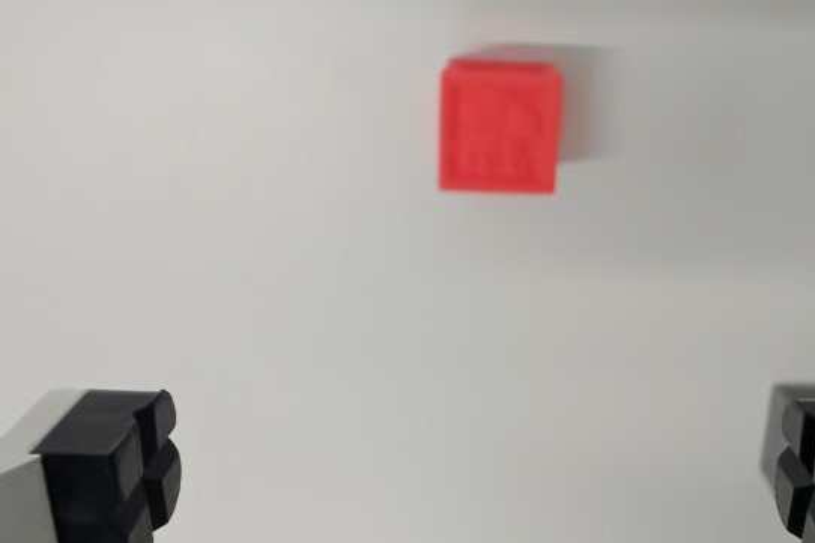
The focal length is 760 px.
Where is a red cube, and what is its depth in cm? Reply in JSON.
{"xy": [499, 106], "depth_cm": 33.9}
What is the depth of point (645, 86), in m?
0.386
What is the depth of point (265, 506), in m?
0.462
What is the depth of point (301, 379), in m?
0.437
